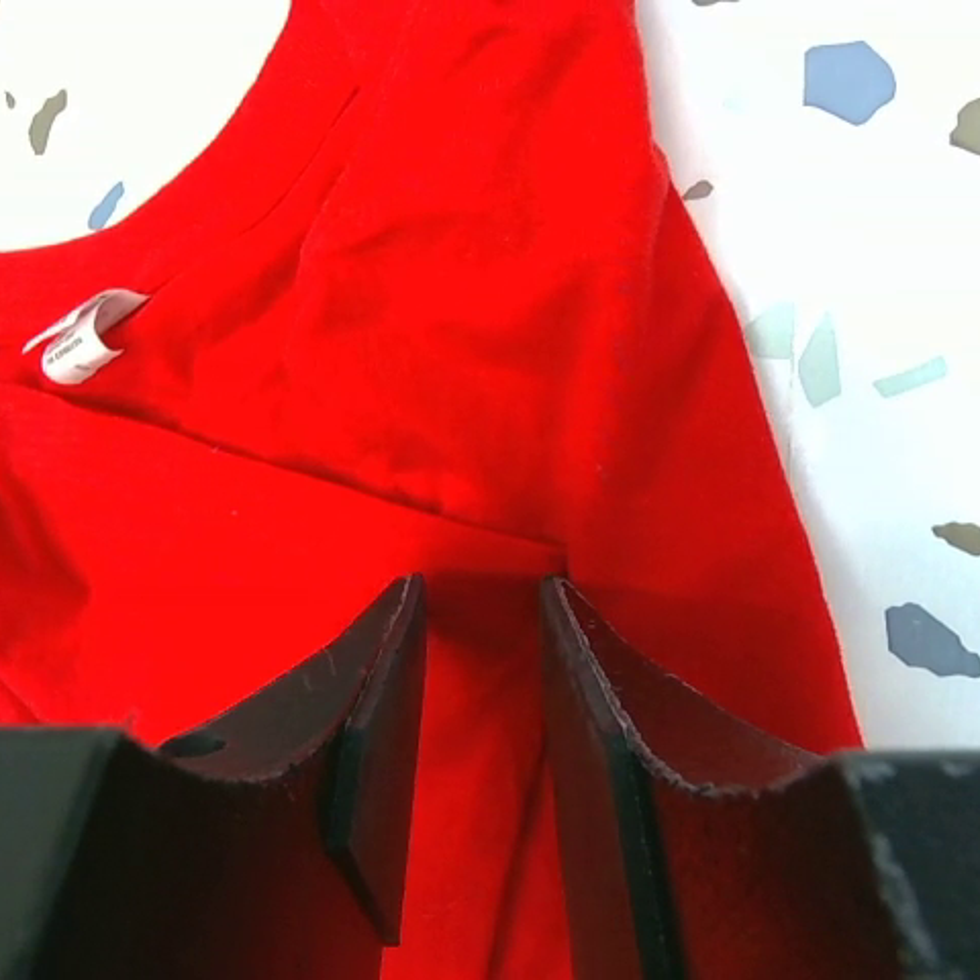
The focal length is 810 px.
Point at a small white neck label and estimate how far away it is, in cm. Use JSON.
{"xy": [78, 352], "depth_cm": 18.3}
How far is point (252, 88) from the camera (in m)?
0.176
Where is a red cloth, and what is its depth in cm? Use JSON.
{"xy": [433, 341], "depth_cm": 15.3}
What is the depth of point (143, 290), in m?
0.191
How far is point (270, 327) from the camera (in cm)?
17.7
